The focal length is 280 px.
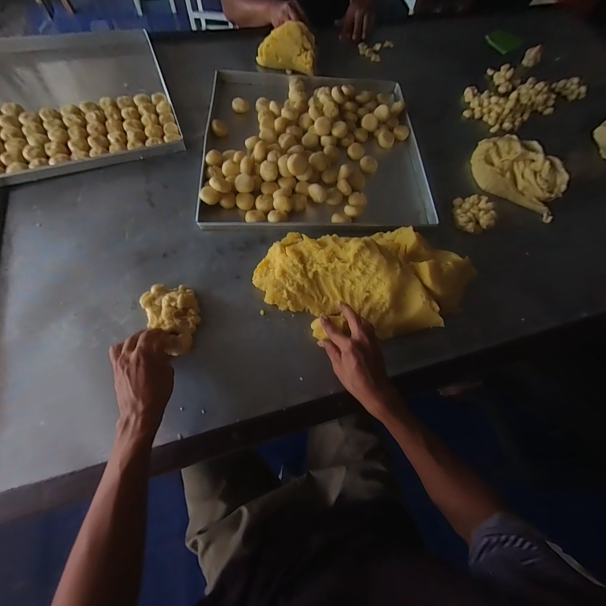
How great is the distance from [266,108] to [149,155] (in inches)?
12.30

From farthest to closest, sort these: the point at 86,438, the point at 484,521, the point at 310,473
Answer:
the point at 310,473
the point at 86,438
the point at 484,521

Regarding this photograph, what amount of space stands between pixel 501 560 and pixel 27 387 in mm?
682

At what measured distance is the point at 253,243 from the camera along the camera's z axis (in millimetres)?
581

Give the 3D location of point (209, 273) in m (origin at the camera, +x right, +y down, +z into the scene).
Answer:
(-0.186, -0.057, 0.555)

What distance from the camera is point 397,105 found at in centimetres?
75.5

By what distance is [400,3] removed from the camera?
77.91 inches

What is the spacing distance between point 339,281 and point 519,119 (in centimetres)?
77.5

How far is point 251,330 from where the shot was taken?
504mm

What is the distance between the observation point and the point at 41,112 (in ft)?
2.120

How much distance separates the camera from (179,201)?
23.81 inches

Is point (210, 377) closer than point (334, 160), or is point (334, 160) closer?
point (210, 377)

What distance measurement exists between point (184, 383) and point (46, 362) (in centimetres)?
22.7

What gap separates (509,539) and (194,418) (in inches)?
16.98

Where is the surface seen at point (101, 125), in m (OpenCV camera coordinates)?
(-0.471, -0.414, 0.653)

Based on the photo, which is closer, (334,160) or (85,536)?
(85,536)

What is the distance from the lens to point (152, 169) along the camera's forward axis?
641mm

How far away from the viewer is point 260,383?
46.4 centimetres

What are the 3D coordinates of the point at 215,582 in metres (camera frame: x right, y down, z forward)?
(-0.136, 0.436, 0.429)

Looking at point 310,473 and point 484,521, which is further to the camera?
point 310,473

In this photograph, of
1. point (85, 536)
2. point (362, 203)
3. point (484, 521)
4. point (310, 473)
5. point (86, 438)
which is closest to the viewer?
point (85, 536)

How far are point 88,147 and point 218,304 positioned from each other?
48.4 centimetres

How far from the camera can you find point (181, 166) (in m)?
0.643
